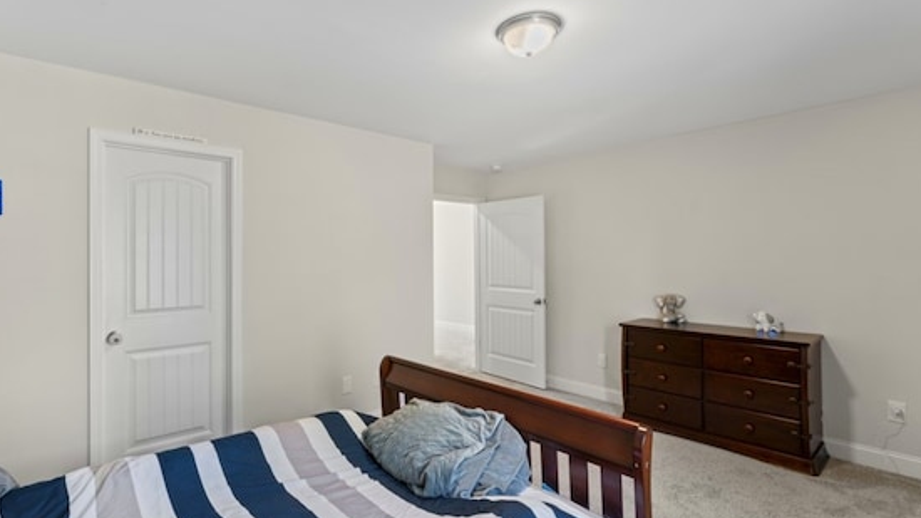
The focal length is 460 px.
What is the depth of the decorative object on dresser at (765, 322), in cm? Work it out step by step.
Edge pixels: (753, 324), (783, 324)
Actual size ≈ 20.3 cm
Size in pixels = 783 − 753 = 30 px
Distance = focal length × actual size / size in pixels = 460 × 20.3 / 30 = 311.3 cm
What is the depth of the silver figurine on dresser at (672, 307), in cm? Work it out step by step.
Edge pixels: (654, 301), (686, 301)
Actual size ≈ 26.0 cm
Size in pixels = 686 − 654 = 32 px
Distance = focal length × actual size / size in pixels = 460 × 26.0 / 32 = 373.8 cm
